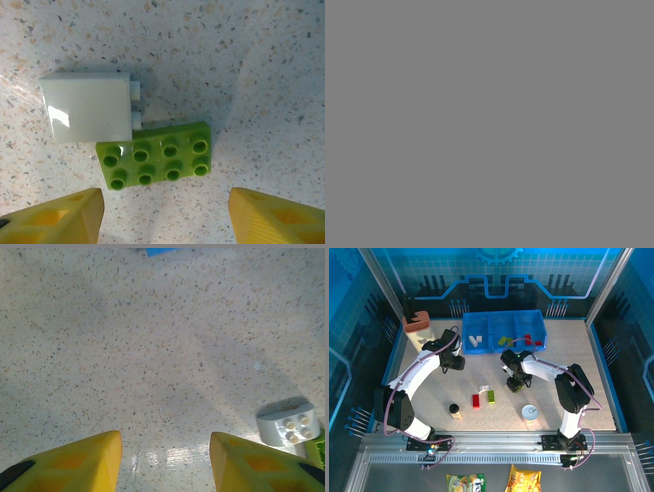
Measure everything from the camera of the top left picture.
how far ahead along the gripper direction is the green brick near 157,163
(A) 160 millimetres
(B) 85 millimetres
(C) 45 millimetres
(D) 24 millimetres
(D) 24 millimetres
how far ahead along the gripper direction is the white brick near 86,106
16 millimetres
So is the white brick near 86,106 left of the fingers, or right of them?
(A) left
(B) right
(A) left
